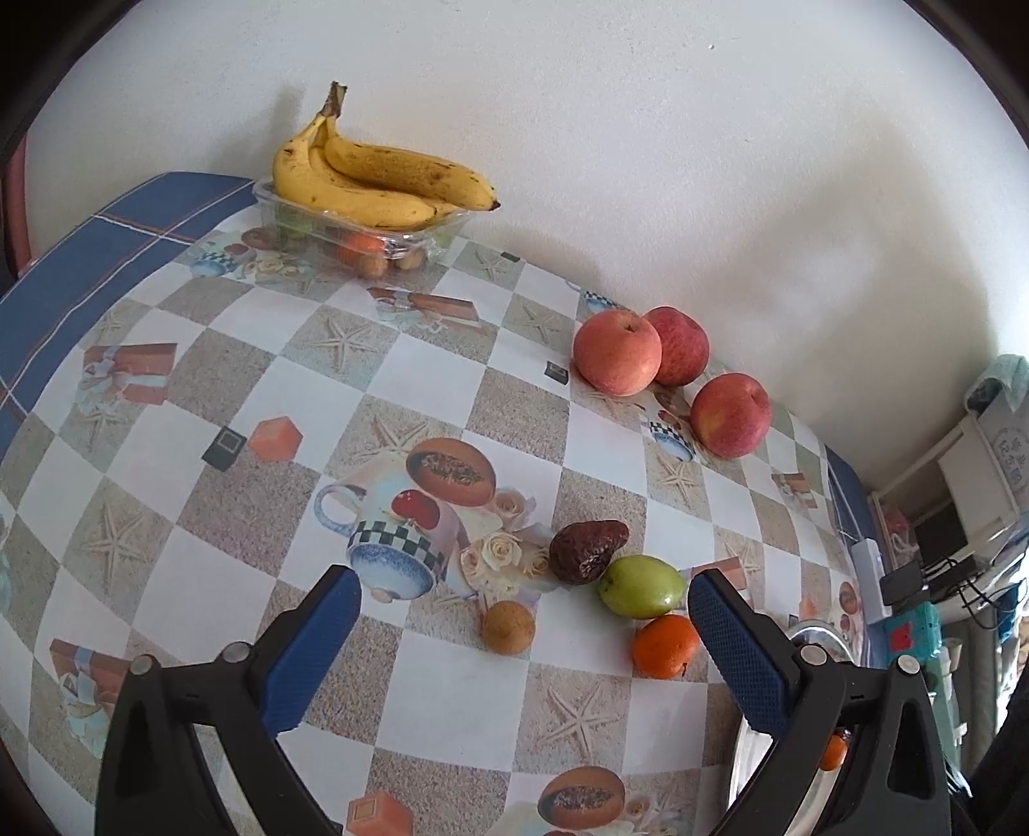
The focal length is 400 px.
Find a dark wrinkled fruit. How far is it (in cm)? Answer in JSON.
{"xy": [584, 550], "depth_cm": 20.0}
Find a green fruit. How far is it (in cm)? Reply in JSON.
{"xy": [637, 584], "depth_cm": 19.9}
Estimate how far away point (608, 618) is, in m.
0.215
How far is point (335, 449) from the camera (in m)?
0.204
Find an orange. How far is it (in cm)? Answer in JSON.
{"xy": [666, 645], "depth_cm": 18.4}
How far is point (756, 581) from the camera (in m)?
0.272
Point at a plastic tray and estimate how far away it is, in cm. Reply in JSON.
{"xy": [319, 236], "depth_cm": 26.4}
